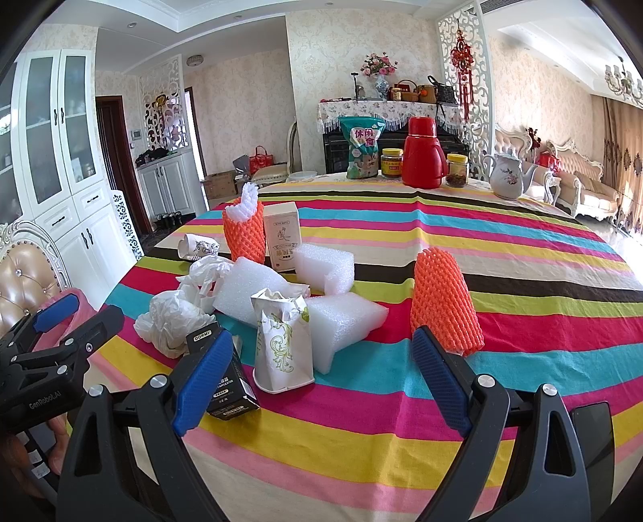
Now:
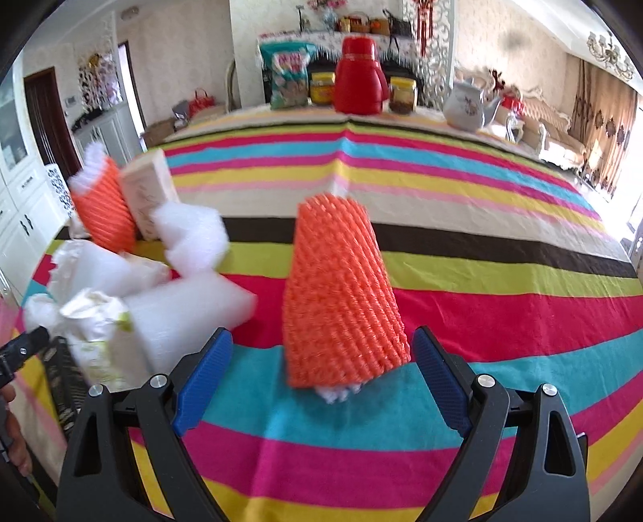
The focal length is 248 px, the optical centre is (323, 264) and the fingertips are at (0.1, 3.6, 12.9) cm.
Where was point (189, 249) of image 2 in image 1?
[338, 277]
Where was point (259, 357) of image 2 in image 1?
[389, 349]
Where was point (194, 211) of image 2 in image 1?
[335, 252]
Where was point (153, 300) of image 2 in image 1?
[326, 303]
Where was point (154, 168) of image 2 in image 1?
[297, 216]
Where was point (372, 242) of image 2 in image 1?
[461, 277]
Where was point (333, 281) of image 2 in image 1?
[443, 300]
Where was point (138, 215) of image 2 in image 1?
[273, 250]
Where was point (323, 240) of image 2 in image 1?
[435, 275]
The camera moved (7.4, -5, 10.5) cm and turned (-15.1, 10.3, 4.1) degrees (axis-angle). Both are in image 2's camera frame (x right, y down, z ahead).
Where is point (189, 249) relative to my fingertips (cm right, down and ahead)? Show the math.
In image 1: (338, 277)
Lens distortion: too large to triangulate
Depth by eye ≈ 19.3 cm
Right of the camera ≈ -11.6 cm
Down from the camera ≈ -1.4 cm
From the fingertips = (right, down, depth) - fingertips = (-11.6, -1.4, 19.3) - (0.1, 3.6, 12.9) = (-11.7, -5.0, 6.4) cm
Would closing now pinch that exact spot? no
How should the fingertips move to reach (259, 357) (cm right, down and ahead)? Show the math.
In image 1: (389, 349)
Lens distortion: too large to triangulate
Depth by eye ≈ 16.6 cm
Right of the camera ≈ -4.6 cm
Down from the camera ≈ 6.7 cm
From the fingertips = (right, down, depth) - fingertips = (-4.6, 6.7, 16.6) - (0.1, 3.6, 12.9) = (-4.7, 3.1, 3.7) cm
Would closing now pinch that exact spot? no
